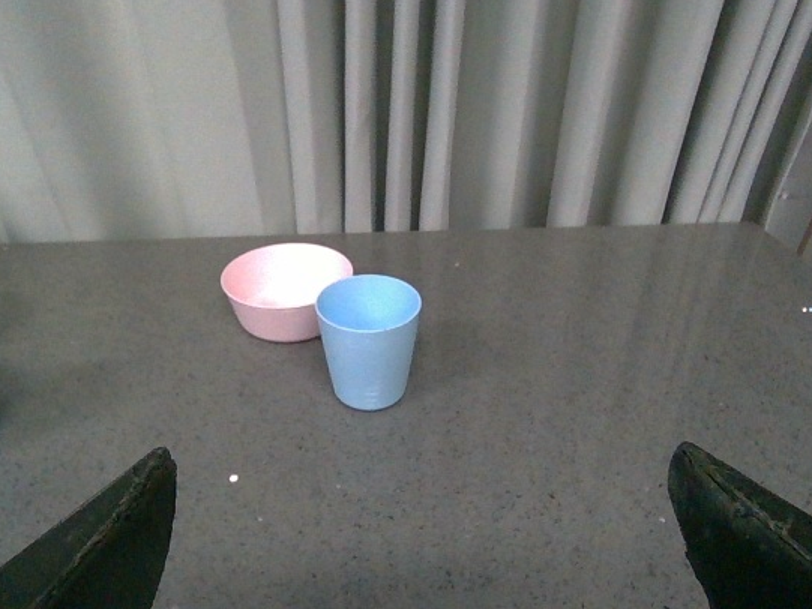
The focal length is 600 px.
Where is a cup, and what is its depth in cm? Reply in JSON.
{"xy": [368, 312], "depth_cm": 46.9}
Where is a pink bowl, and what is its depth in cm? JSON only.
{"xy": [272, 284], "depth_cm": 58.3}
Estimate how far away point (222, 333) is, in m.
0.534
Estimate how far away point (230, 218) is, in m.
0.704
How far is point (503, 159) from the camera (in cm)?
68.2
